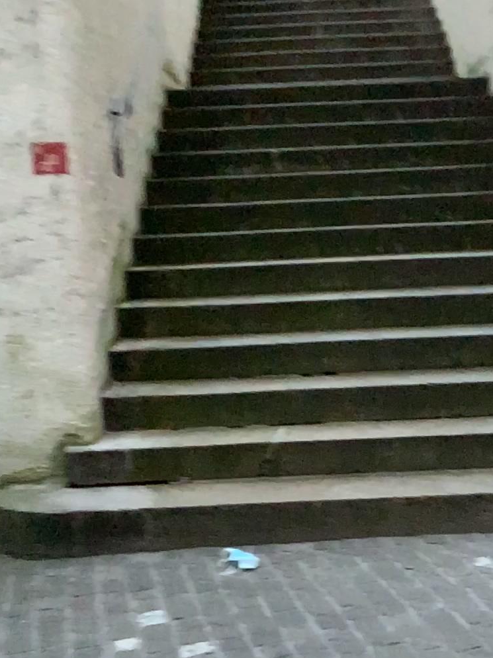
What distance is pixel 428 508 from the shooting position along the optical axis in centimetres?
405

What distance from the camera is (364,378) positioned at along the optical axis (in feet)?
15.7

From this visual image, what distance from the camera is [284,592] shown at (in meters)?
3.49

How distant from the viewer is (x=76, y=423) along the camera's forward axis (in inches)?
177

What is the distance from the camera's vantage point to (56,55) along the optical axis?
4461 mm

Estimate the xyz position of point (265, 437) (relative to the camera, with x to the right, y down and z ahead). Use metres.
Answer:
(0.08, 0.47, 4.46)

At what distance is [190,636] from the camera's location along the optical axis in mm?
3202

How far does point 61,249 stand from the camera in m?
4.50

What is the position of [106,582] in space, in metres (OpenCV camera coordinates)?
(-0.50, 0.90, 3.71)

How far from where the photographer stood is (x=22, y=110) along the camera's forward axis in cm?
447

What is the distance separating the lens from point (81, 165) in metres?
4.63
